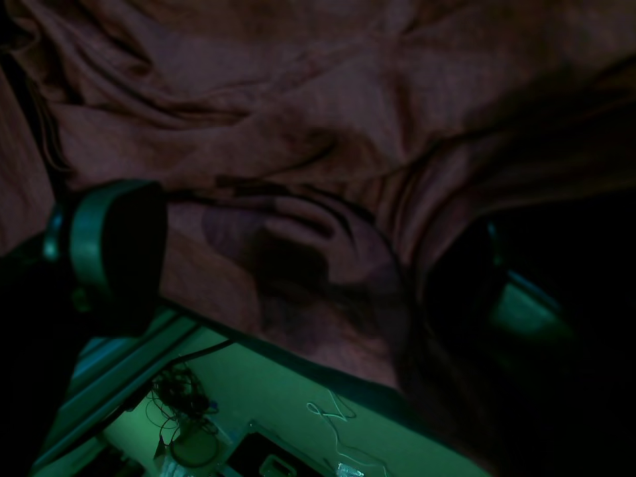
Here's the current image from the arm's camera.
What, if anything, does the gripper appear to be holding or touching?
It appears to be touching a large piece of reddish-brown fabric.
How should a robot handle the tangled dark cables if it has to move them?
Lift gently, without yanking.
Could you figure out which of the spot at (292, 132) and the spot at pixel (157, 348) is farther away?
The spot at pixel (157, 348)
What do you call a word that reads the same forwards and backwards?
A palindrome.
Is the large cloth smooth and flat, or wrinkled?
The cloth is wrinkled, with many creases and folds.
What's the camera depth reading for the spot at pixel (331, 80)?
10.2cm
